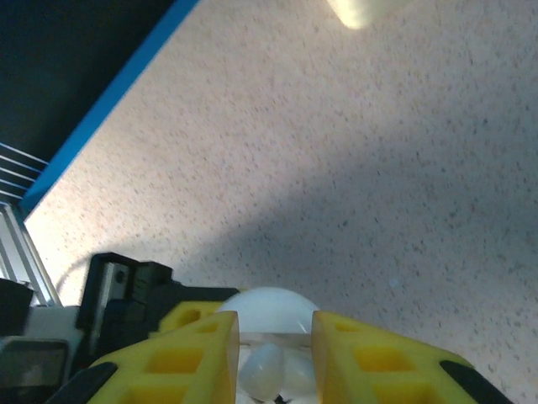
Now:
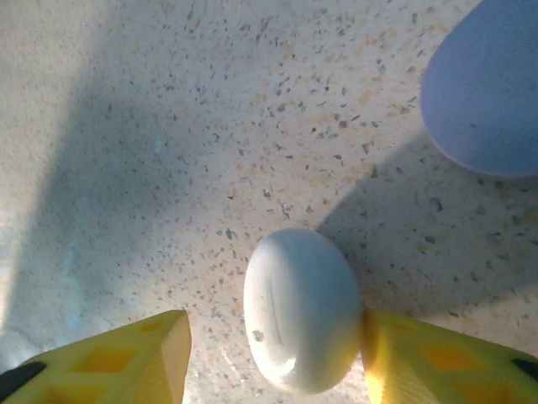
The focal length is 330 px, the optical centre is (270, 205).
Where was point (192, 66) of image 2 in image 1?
[444, 249]
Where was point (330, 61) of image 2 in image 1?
out of view
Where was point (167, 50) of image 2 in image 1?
[423, 223]
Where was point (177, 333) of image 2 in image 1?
on the gripper
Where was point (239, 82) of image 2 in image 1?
[486, 287]
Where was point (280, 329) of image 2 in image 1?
out of view
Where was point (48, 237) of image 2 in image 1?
[227, 276]
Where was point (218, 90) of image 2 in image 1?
[465, 280]
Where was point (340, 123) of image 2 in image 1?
out of view
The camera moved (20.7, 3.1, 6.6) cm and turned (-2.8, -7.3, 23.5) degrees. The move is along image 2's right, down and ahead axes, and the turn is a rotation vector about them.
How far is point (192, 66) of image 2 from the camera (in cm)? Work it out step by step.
In image 1: (444, 249)
Lens distortion: small
Corrected for the turn = (444, 249) rotated by (2.8, 7.3, -23.5) degrees = (501, 148)
Shift in x = 501 − 192 = 309 px
Pixels from centre = 501 − 270 = 231 px
Depth = (focal length × move right − pixels from centre × move ahead) ÷ shift = (330 × 20.7 − 231 × 6.6) ÷ 309 = (6831 − 1524.6) ÷ 309 = 5306.4 ÷ 309 = 17.2 cm
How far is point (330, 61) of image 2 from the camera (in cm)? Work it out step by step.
In image 1: out of view, so can't triangulate
Depth ≈ 12.1 cm
